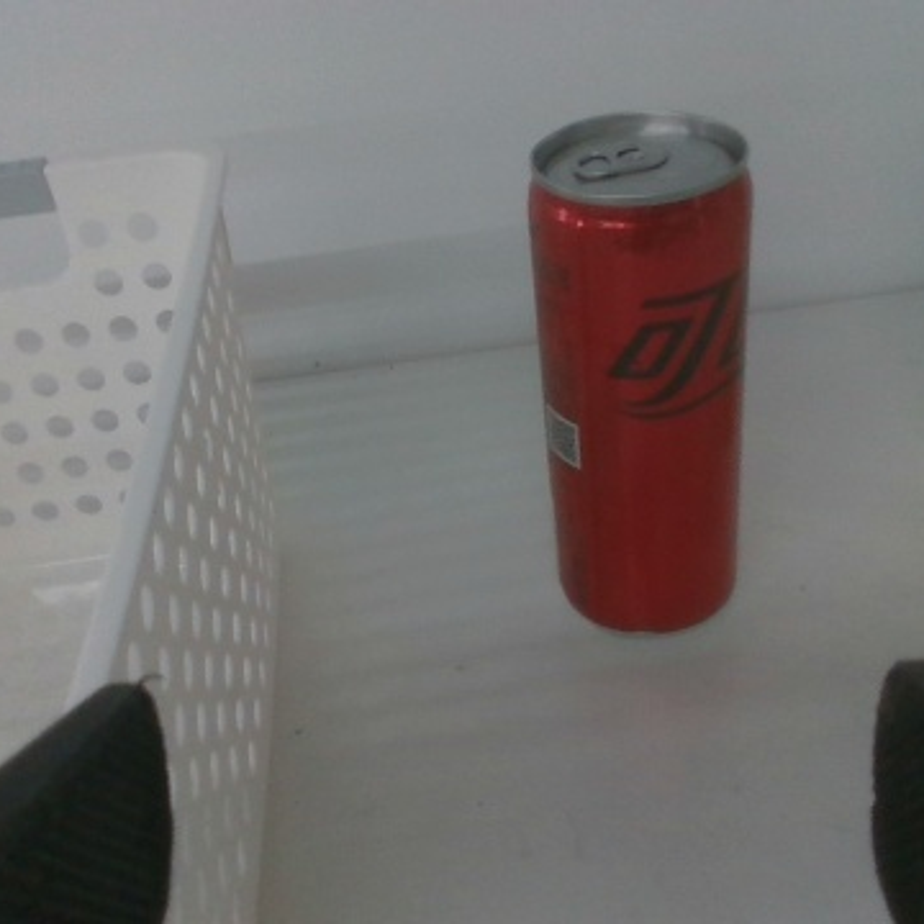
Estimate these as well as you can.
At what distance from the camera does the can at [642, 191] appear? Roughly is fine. 11 inches.
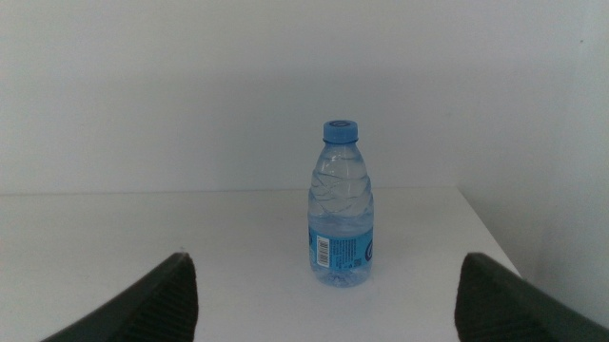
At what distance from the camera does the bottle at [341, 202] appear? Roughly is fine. 16 inches.
